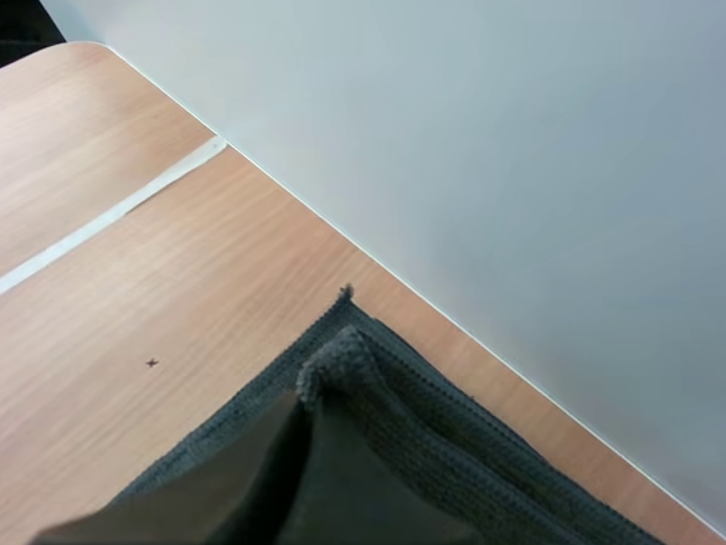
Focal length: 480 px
depth to point (355, 394) (meters) ... 0.118
depth of point (672, 188) (meters) ... 0.096
point (689, 274) observed depth (meters) ... 0.106
distance from camera to point (279, 91) (meters) ... 0.209
greater camera distance (point (67, 155), point (147, 376)) ... point (67, 155)
real distance point (67, 155) to point (689, 274) (meters) ... 0.352
